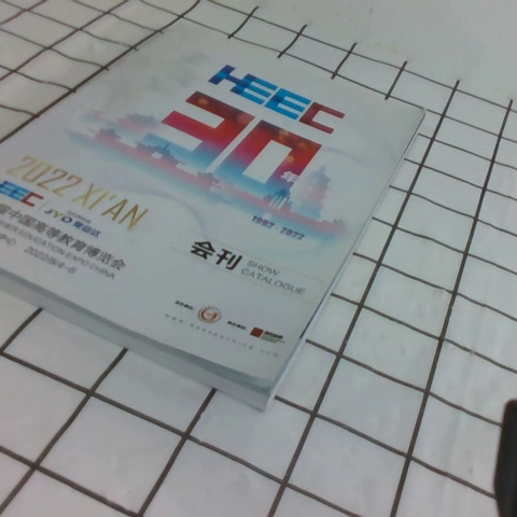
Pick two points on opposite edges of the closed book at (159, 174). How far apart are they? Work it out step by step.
Real size ~ 20.7 cm
Opposite edges: (39, 118), (346, 262)
Apparent size = sqrt((346 - 39)**2 + (262 - 118)**2) = 339 px
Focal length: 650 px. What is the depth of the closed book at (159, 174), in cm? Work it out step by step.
Distance = focal length * real size / apparent size = 650 * 20.7 / 339 = 39.7 cm
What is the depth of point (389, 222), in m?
0.416
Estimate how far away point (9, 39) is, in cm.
46.5
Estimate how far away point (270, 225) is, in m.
0.378
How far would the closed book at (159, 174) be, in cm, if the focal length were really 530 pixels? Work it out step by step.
Distance = focal length * real size / apparent size = 530 * 20.7 / 339 = 32.4 cm
